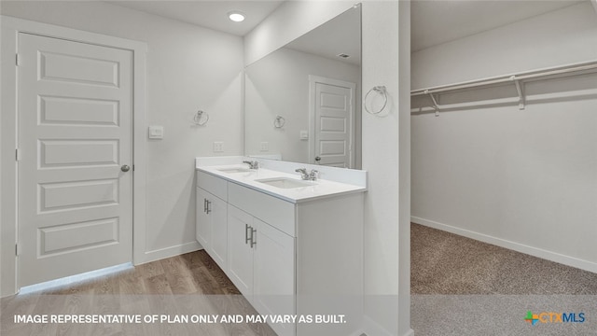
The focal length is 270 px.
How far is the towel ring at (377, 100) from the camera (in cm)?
150.2
